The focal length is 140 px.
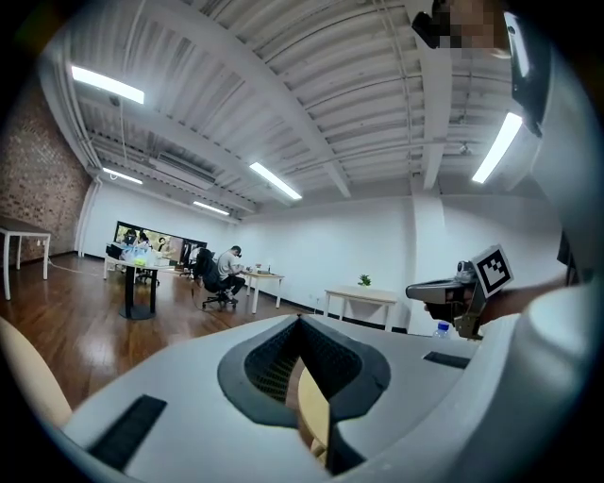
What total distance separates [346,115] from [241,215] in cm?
463.0

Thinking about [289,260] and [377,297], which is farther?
[289,260]

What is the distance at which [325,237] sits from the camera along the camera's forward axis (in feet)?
10.233

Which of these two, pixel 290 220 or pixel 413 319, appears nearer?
pixel 413 319

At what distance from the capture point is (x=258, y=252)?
425.8cm

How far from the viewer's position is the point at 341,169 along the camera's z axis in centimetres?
234.2

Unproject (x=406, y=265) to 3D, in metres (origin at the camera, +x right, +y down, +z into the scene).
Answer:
(1.831, 0.422, 2.160)

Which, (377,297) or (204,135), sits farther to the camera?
(204,135)

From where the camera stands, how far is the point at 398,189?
2.333 meters

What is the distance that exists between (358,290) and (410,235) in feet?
4.459

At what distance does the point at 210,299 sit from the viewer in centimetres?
233.6

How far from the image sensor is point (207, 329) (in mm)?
1461

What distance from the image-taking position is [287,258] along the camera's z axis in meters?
3.605

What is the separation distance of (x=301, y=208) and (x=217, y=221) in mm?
3444

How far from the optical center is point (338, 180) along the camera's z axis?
237.6cm

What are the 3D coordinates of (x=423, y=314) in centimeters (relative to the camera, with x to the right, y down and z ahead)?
(195.0, 117.2, 173.4)

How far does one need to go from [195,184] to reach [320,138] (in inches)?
115.96

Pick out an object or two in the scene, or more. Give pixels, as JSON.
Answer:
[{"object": "bottle", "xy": [442, 328]}]
